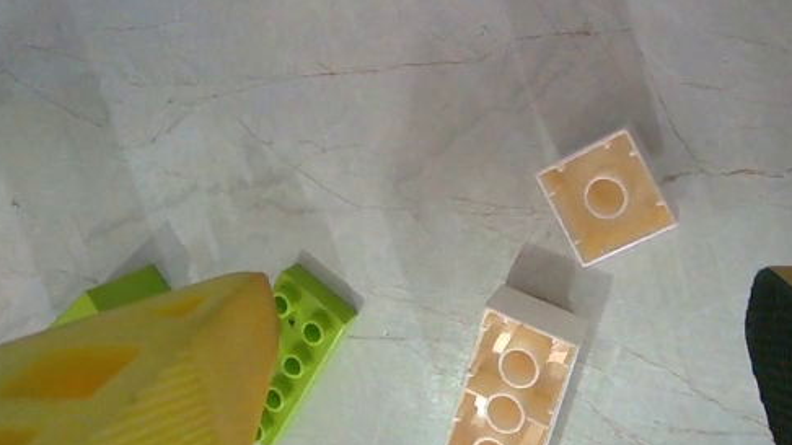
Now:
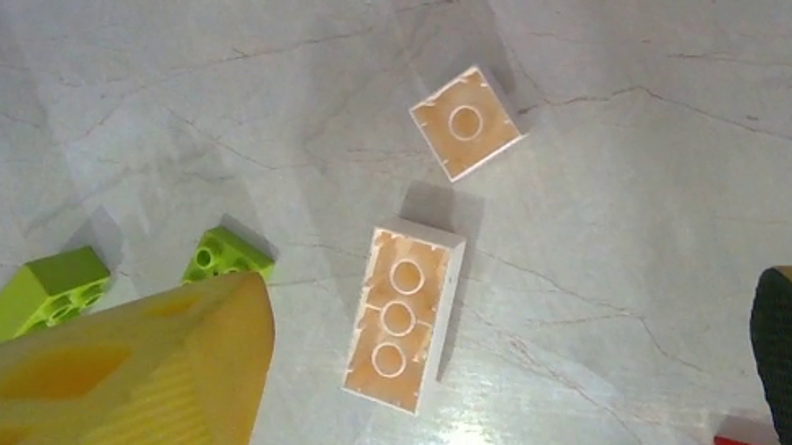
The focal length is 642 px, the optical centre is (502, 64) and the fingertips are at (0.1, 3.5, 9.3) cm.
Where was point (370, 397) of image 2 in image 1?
out of view
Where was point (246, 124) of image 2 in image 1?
[331, 152]
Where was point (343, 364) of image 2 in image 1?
[429, 434]
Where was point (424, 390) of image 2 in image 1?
out of view
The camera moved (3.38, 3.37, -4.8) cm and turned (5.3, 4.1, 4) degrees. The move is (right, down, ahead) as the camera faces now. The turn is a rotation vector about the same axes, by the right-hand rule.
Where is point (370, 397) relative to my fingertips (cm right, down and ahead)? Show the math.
In image 1: out of view, so can't triangulate
Depth ≈ 23.7 cm
Right of the camera = (x − centre x) × depth ÷ focal length = (370 − 502) × 23.7 ÷ 642 = -4.9 cm
Down from the camera = (y − centre y) × depth ÷ focal length = (397 − 64) × 23.7 ÷ 642 = 12.3 cm
From the fingertips = (right, down, depth) − fingertips = (-4.9, 12.3, 23.7) − (0.1, 3.5, 9.3) = (-5.0, 8.8, 14.4) cm
Would closing now pinch that exact spot? no
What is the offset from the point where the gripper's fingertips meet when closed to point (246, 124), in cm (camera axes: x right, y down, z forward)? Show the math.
In image 1: (331, 152)
Lens distortion: small
Without the rotation = (331, 152) rotated by (-5.3, -4.1, -4) degrees = (286, 230)
Disparity in y = 230 − 124 = 106 px
Pixels from centre = 230 − 64 = 166 px
Depth = (focal length × move down − pixels from centre × move ahead) ÷ disparity = (642 × 3.37 − 166 × (-4.8)) ÷ 106 = (2163.54 − (-796.8)) ÷ 106 = 2960.34 ÷ 106 = 27.9 cm
Right of the camera = (x − centre x) × depth ÷ focal length = (246 − 502) × 27.9 ÷ 642 = -11.1 cm
Down from the camera = (y − centre y) × depth ÷ focal length = (124 − 64) × 27.9 ÷ 642 = 2.6 cm
From the fingertips = (right, down, depth) − fingertips = (-11.1, 2.6, 27.9) − (0.1, 3.5, 9.3) = (-11.2, -0.9, 18.6) cm
Would closing now pinch that exact spot? no
